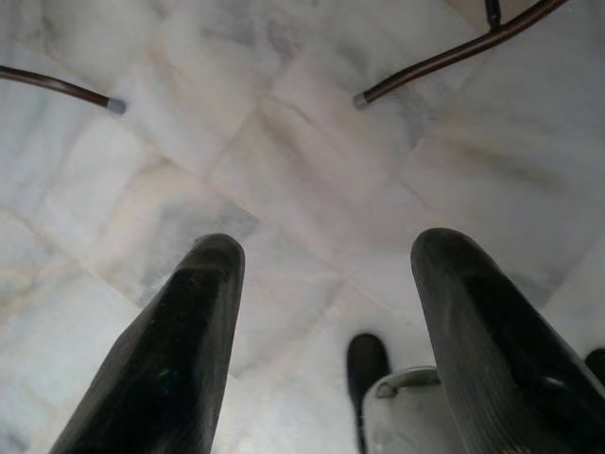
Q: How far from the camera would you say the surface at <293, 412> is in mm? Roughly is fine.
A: 619 mm
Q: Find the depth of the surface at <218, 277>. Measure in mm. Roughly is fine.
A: 74 mm
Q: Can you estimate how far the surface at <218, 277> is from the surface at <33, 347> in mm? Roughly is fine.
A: 789 mm
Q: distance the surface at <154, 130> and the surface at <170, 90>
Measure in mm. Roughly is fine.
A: 83 mm
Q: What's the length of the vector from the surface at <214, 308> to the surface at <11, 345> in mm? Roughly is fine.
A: 822 mm
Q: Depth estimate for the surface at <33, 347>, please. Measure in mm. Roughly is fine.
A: 677 mm
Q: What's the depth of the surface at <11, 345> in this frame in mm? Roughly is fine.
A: 682 mm
